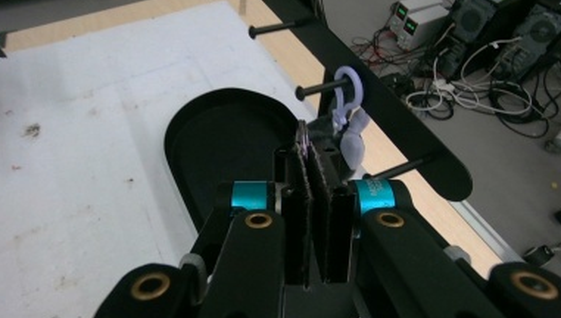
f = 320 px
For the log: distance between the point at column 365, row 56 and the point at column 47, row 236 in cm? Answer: 148.8 centimeters
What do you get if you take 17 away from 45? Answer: Taking 17 away from 45 leaves 28.
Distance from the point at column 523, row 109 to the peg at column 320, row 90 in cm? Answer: 152.8 centimeters
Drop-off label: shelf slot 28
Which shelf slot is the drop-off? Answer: Shelf slot 28
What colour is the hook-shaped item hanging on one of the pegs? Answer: It is light purple.
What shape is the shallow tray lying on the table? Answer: It is an elongated shape with a rounded end.
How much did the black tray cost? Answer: I can't tell from the photo.
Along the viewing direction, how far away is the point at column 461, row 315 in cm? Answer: 4.7 centimeters
